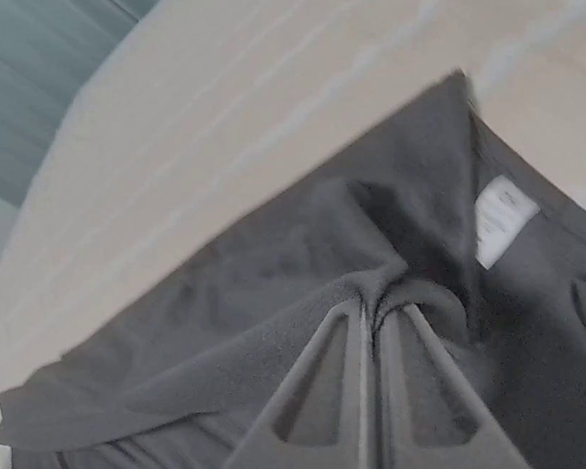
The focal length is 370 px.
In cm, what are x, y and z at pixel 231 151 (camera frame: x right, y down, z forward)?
(-4.9, -6.2, 28.7)

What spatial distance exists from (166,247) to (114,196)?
0.623ft

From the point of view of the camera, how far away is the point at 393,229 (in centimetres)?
15.2

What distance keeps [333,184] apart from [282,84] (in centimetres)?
13.9

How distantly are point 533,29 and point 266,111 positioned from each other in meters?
0.195

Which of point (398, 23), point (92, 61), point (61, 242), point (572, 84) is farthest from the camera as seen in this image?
point (92, 61)

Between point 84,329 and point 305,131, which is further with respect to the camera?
point 84,329

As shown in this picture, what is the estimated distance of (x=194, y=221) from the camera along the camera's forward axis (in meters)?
0.284

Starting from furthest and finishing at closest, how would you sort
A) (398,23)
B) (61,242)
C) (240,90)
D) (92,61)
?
(92,61) > (61,242) > (240,90) > (398,23)

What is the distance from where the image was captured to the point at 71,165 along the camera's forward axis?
0.754 meters

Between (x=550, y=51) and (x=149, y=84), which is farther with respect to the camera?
(x=149, y=84)

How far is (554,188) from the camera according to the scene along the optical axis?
0.382 ft

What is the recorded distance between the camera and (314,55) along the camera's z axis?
10.20 inches

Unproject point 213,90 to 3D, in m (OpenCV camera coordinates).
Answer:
(-0.086, -0.143, 0.366)

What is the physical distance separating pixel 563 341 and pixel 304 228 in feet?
0.403

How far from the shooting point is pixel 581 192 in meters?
0.109

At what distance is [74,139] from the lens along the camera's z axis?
35.36 inches

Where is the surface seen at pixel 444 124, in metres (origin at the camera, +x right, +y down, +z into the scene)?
(0.066, -0.046, 0.149)

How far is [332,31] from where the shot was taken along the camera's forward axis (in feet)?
0.836

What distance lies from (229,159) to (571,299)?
241 millimetres

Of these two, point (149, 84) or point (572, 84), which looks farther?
point (149, 84)

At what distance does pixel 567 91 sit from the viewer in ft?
0.390

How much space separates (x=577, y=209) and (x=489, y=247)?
0.035 m
